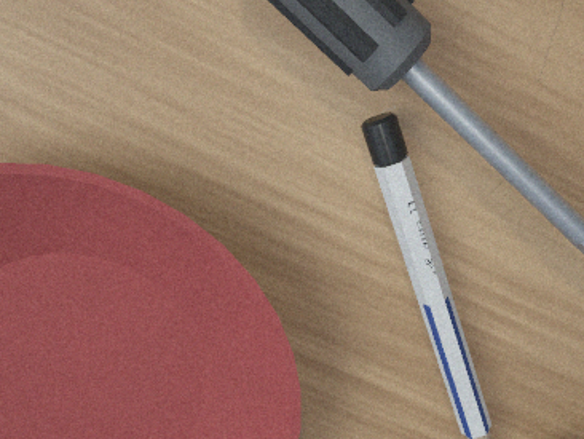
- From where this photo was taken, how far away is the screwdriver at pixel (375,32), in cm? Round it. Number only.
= 17
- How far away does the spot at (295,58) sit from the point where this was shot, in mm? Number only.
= 199
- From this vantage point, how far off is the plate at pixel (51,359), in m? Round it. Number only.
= 0.23
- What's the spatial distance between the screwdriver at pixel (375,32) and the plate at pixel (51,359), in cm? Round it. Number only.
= 15
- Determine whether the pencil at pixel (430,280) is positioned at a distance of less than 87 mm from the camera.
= no
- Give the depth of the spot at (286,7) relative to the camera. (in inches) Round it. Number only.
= 7
